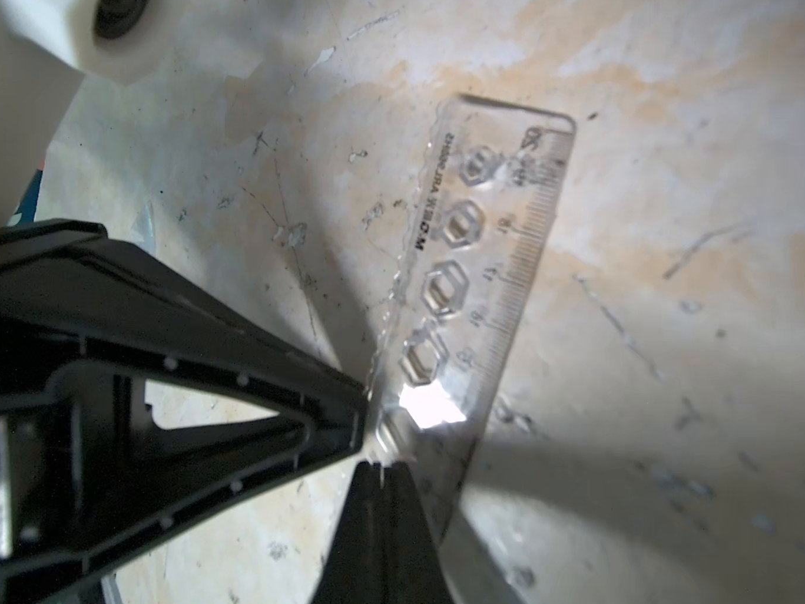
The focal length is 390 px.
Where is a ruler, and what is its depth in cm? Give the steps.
Position in the image: (500, 148)
Edge pixels: (390, 298), (515, 331)
Apparent size = sqrt((515 - 390)^2 + (331 - 298)^2) = 129 px
Real size ≈ 3.2 cm
Distance from the camera = focal length * real size / apparent size = 390 * 3.2 / 129 = 9.7 cm
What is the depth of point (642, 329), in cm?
7.0
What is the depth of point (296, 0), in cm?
13.7
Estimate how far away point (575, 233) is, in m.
0.08
